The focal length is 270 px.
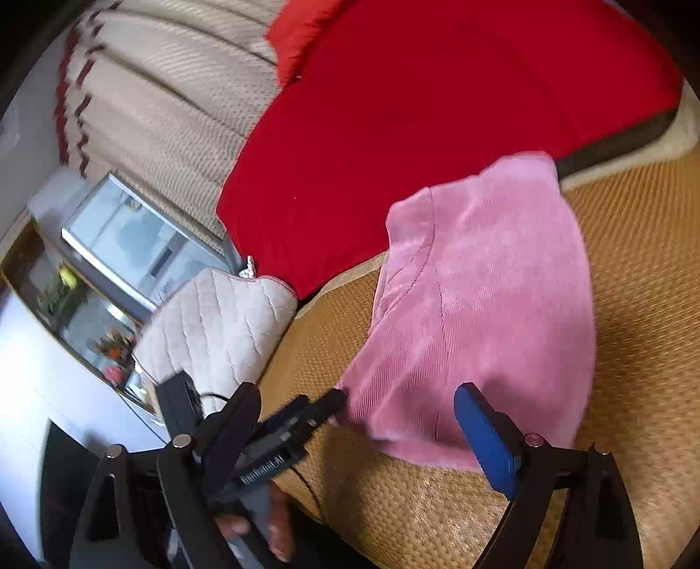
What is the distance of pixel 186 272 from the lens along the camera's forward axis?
1.012 meters

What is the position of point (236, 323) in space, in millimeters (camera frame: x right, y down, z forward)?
(-319, 54, 680)

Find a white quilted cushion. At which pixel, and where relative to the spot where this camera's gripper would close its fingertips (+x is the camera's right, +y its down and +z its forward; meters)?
[219,324], offset (-0.392, 0.025, 0.583)

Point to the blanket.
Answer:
(438, 110)

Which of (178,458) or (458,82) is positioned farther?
(458,82)

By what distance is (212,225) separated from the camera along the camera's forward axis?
1.055 metres

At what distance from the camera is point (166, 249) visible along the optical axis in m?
0.959

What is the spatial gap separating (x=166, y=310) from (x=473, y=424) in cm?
99.3

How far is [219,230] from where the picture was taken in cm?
107.2

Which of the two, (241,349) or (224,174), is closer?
(241,349)

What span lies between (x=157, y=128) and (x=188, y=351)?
877mm

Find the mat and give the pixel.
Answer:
(635,285)

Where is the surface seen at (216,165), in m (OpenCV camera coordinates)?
(-0.512, -0.512, 0.816)

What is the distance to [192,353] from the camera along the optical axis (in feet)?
2.246

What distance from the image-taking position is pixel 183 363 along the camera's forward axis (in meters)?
0.674

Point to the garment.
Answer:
(481,307)

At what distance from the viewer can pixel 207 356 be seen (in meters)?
0.666

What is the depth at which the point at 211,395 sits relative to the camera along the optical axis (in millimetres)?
571

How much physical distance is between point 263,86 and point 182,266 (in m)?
0.807

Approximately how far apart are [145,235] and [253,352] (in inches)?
33.99

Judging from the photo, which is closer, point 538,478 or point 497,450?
point 538,478
